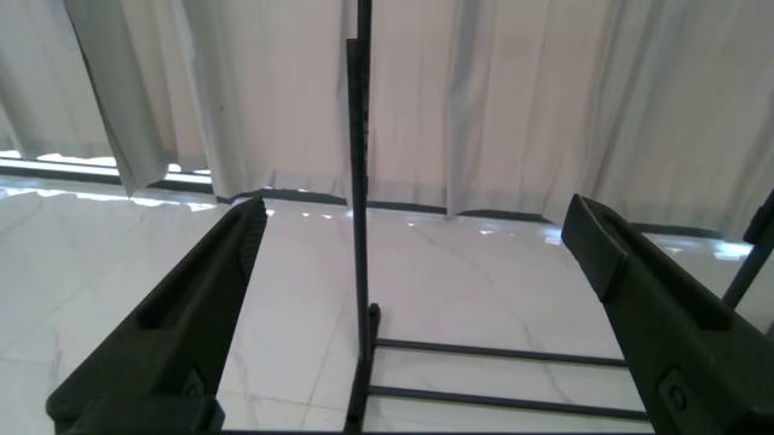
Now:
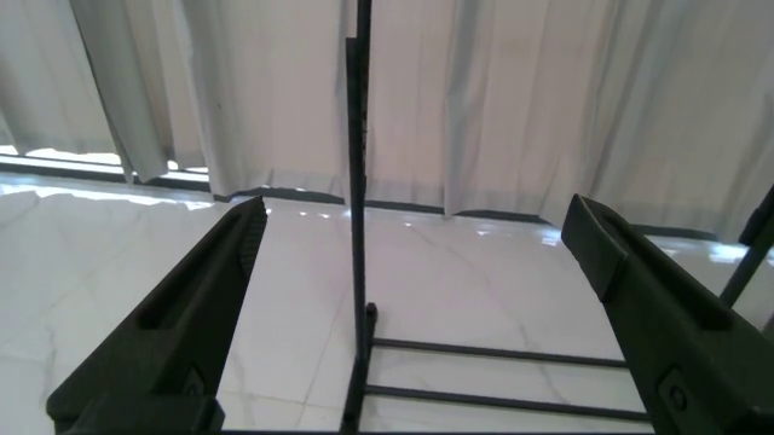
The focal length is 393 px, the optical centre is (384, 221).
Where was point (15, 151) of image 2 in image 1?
[18, 155]
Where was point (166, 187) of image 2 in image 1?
[169, 190]
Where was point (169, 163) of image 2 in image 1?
[171, 166]
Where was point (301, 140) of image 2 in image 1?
[303, 142]
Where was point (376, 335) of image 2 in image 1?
[380, 335]
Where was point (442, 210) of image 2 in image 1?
[444, 210]
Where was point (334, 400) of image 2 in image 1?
[338, 401]
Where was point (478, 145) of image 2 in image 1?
[480, 145]
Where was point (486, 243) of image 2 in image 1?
[489, 243]
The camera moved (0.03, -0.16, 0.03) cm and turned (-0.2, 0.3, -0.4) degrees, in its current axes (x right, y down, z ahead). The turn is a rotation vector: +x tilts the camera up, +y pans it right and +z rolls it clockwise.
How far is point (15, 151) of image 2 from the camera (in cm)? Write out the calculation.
Same point in image 1: (18, 155)
Lens distortion: too large to triangulate
Depth ~ 179.0 cm
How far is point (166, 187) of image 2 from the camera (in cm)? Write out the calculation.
Same point in image 1: (169, 190)
Lens distortion: small
Without the rotation = (169, 190) rotated by (0.2, -0.3, 0.4) degrees = (166, 187)
Shift in x = 166 - 166 = 0 px, too small to triangulate
Depth ~ 171.1 cm
